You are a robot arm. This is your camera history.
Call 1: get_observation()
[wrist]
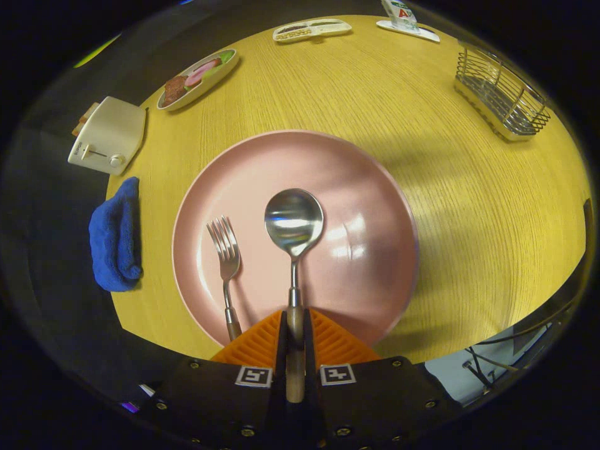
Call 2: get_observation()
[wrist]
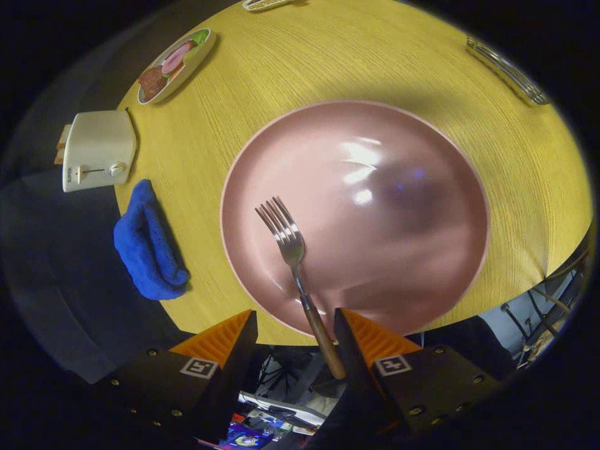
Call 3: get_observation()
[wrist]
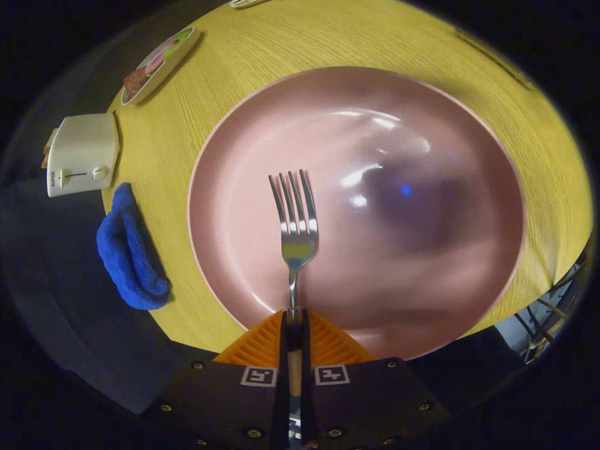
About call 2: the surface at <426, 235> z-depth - 12 cm.
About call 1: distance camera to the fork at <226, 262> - 16 cm.
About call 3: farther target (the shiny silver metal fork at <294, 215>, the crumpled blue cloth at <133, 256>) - The crumpled blue cloth.
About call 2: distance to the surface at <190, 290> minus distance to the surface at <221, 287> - 4 cm.
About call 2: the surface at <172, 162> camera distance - 21 cm.
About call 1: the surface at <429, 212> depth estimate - 12 cm.
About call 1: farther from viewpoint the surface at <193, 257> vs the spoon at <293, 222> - The surface at <193, 257>.
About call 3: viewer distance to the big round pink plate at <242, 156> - 12 cm.
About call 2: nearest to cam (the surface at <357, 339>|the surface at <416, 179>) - The surface at <357, 339>.
